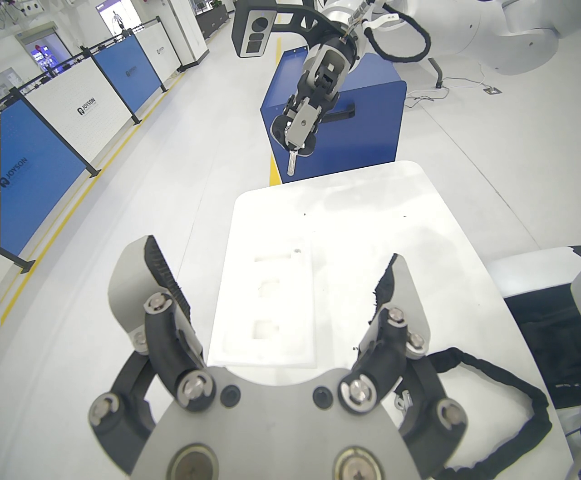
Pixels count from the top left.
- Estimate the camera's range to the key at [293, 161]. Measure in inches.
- about 10.4 inches
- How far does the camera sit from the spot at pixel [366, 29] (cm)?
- about 20.2 centimeters
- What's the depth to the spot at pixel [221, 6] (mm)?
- about 5393 millimeters
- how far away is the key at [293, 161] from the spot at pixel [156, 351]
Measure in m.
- about 0.245 meters
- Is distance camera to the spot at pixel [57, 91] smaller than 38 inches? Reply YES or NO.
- NO
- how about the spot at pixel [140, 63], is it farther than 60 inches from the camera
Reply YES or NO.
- YES
